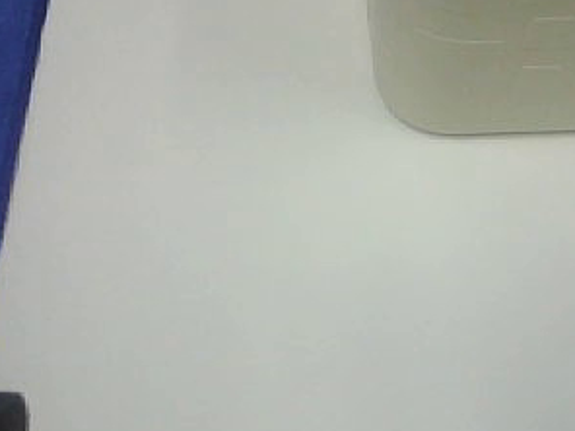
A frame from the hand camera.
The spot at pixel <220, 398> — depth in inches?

Approximately 13.9 inches.

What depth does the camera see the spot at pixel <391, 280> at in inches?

14.9 inches, roughly.

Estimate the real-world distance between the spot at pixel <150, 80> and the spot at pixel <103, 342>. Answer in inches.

Looks like 5.1 inches.

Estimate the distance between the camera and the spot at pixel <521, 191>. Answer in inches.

Close to 15.9 inches.

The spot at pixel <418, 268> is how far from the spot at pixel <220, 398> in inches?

roughly 3.7 inches

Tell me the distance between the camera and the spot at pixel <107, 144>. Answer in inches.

Approximately 16.4 inches.

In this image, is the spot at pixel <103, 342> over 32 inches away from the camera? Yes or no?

no

